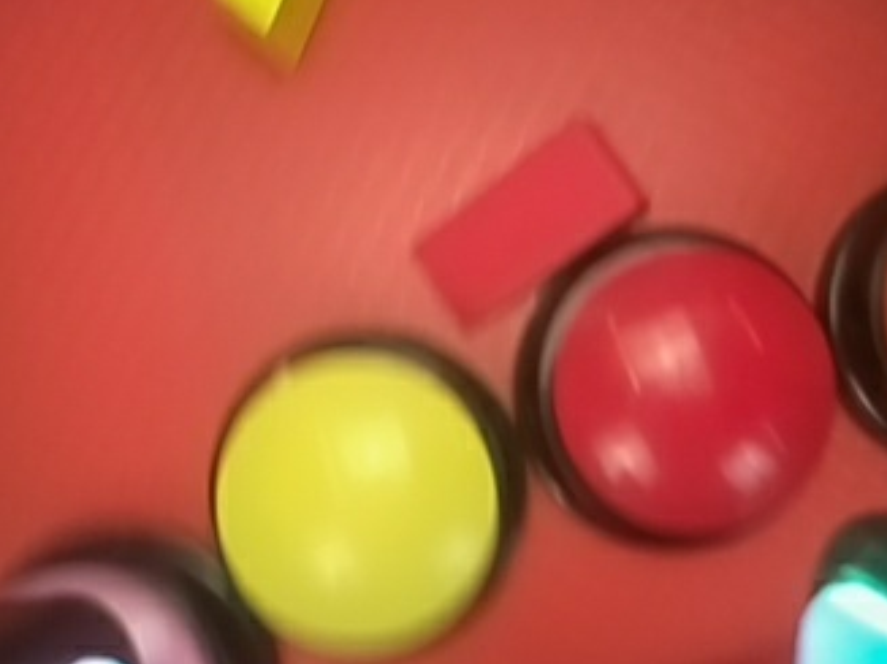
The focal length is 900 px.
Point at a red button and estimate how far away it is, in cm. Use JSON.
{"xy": [684, 380], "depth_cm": 22.4}
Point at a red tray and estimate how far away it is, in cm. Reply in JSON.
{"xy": [39, 212], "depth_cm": 26.3}
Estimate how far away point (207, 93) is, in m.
0.264
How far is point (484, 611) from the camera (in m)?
0.254
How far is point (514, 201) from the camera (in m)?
0.249
